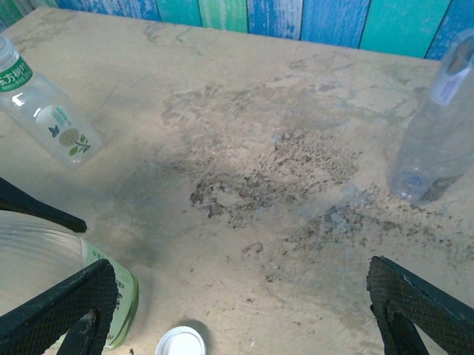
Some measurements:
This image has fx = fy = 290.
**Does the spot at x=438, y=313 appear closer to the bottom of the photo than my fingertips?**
yes

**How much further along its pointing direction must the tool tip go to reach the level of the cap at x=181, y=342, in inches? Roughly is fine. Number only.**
3

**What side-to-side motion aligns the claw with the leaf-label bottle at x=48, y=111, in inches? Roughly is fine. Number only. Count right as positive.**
-8

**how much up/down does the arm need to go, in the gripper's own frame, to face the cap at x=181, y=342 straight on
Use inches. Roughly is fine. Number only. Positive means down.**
6

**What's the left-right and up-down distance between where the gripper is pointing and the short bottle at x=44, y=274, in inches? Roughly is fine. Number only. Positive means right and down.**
[-4, 2]

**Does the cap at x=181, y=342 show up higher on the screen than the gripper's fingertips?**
no

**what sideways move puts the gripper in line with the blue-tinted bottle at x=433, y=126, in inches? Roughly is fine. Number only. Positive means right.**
6

